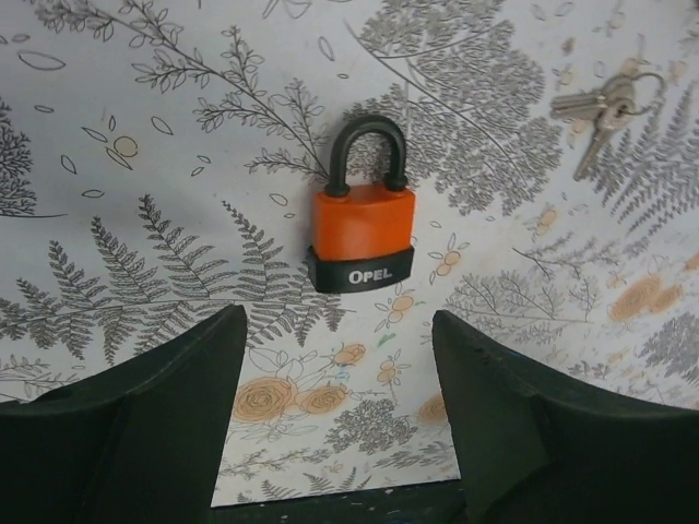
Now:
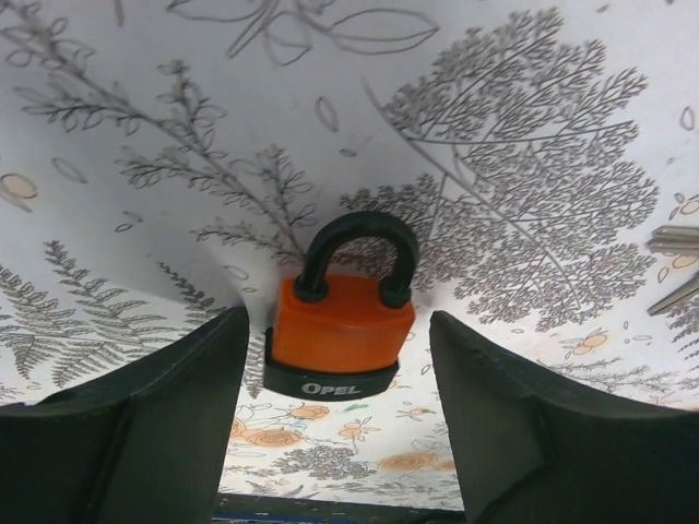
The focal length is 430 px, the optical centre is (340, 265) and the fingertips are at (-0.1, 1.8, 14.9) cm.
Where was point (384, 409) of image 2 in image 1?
[409, 336]
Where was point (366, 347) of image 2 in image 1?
[387, 228]
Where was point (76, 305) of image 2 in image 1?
[159, 261]
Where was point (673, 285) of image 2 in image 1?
[581, 149]
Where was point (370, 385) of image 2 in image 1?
[398, 267]
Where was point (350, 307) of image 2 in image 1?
[368, 196]
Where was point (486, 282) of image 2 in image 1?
[455, 172]
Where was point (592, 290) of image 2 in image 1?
[530, 166]
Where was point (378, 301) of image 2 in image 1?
[386, 190]
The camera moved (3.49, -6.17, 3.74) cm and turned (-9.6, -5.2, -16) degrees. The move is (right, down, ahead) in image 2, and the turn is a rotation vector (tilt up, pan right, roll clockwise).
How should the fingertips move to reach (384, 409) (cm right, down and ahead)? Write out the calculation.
In image 1: (409, 336)
Lens distortion: small
Corrected for the turn = (409, 336) rotated by (9.6, 5.2, 16) degrees = (435, 286)
Shift in y = 286 - 409 = -123 px
Pixels from centre = 286 - 265 = 21 px
Depth = (focal length × move down - pixels from centre × move ahead) / shift = (430 × (-6.17) - 21 × 3.74) / (-123) = (-2653.1 - 78.54) / (-123) = -2731.64 / (-123) = 22.2 cm
Right of the camera = (x - centre x) × depth / focal length = (384 - 340) × 22.2 / 430 = 2.3 cm
Down from the camera = (y - centre y) × depth / focal length = (409 - 265) × 22.2 / 430 = 7.4 cm
Offset = (right, down, depth) - fingertips = (2.3, 7.4, 22.2) - (-0.1, 1.8, 14.9) = (2.4, 5.6, 7.3) cm
Would closing now pinch that exact spot? no
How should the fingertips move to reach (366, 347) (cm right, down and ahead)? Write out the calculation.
In image 1: (387, 228)
Lens distortion: small
Corrected for the turn = (387, 228) rotated by (9.6, 5.2, 16) degrees = (447, 174)
Shift in y = 174 - 347 = -173 px
Pixels from centre = 174 - 265 = -91 px
Depth = (focal length × move down - pixels from centre × move ahead) / shift = (430 × (-6.17) - (-91) × 3.74) / (-173) = (-2653.1 - (-340.34)) / (-173) = -2312.76 / (-173) = 13.4 cm
Right of the camera = (x - centre x) × depth / focal length = (366 - 340) × 13.4 / 430 = 0.8 cm
Down from the camera = (y - centre y) × depth / focal length = (347 - 265) × 13.4 / 430 = 2.6 cm
Offset = (right, down, depth) - fingertips = (0.8, 2.6, 13.4) - (-0.1, 1.8, 14.9) = (0.9, 0.8, -1.5) cm
Would closing now pinch that exact spot? yes
